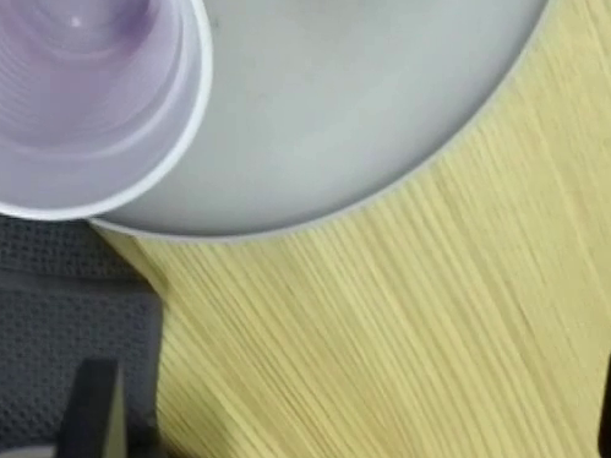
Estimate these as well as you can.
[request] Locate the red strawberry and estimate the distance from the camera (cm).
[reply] I don't see any red strawberry in this image.
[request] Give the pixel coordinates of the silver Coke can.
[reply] I can't see the silver Coke can here.
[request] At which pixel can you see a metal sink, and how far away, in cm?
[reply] I can't find the metal sink in this picture.
